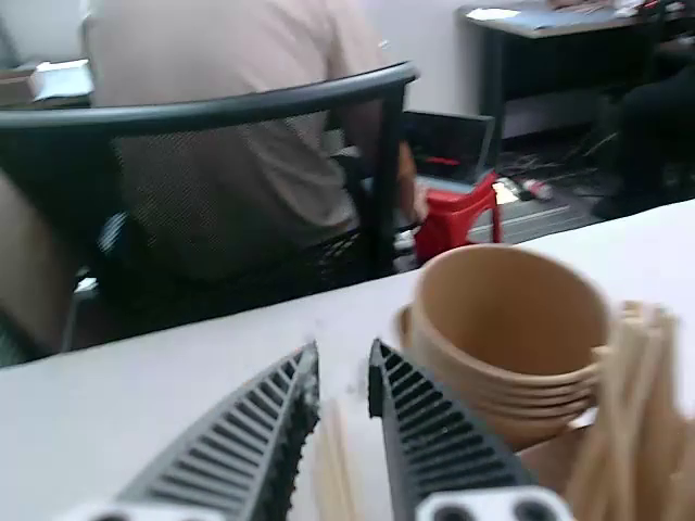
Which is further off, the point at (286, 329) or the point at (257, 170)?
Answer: point at (257, 170)
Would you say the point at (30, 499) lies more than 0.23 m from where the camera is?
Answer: Yes
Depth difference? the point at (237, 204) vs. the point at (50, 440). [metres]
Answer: 0.218
